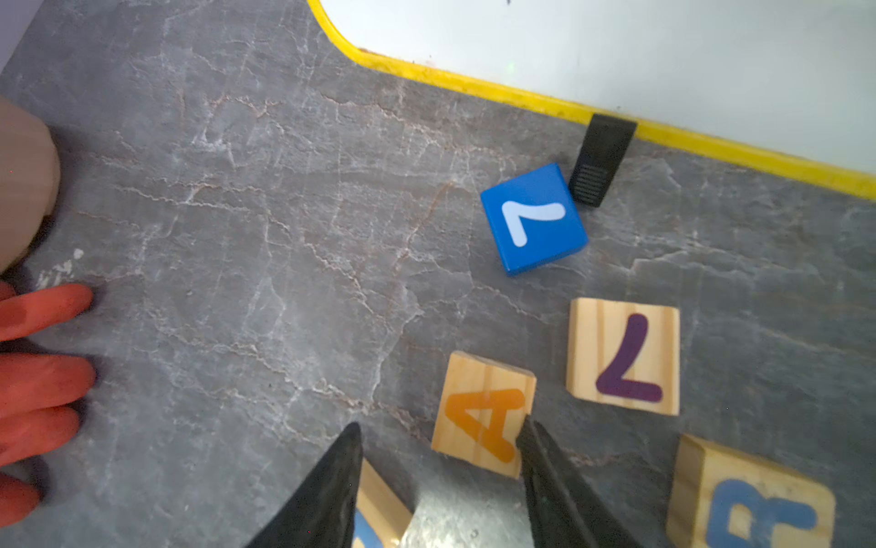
Operator: Which of the purple-lettered block @ (623, 355) or the solid blue cube @ (533, 218) sits with a smaller gap to the image's upper border?
Robot: The solid blue cube
Operator: Which of the image's two halves, right or left, should you print if you want the purple-lettered block @ (623, 355) out of the print?
Robot: Left
